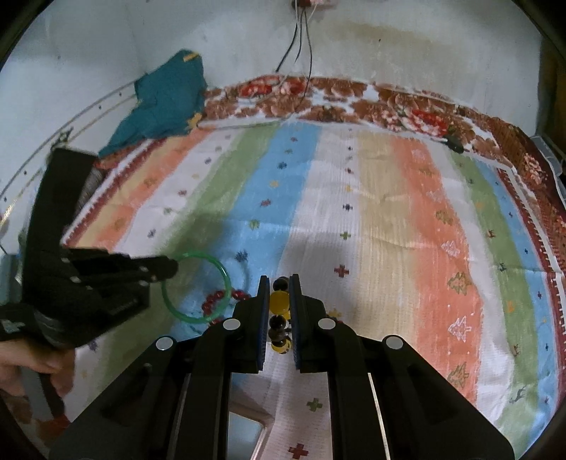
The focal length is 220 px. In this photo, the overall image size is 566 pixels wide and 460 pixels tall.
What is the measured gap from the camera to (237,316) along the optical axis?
0.084 m

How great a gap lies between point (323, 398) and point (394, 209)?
12.31 inches

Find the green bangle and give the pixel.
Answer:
[226,283]

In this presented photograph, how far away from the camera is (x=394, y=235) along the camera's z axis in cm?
30.9

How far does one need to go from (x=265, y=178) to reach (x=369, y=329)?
33.2 centimetres

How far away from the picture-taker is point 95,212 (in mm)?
433

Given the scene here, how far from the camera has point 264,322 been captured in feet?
0.275

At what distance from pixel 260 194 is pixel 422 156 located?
0.423 meters

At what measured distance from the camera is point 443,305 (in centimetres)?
22.8

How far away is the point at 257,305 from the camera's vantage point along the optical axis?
89mm

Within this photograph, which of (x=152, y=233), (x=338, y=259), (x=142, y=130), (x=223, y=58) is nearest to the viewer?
(x=338, y=259)

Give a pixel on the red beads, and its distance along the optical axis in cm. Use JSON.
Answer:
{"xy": [212, 301], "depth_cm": 27.2}

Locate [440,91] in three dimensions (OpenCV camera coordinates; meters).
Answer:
(0.658, -0.581, 0.578)

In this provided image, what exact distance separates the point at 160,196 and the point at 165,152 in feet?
0.781

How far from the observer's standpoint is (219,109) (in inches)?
28.68

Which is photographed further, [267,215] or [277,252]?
[267,215]

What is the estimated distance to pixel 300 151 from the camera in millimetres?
485

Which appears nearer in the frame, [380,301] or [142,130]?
[380,301]

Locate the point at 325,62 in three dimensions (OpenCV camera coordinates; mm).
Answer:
(177, -685, 677)
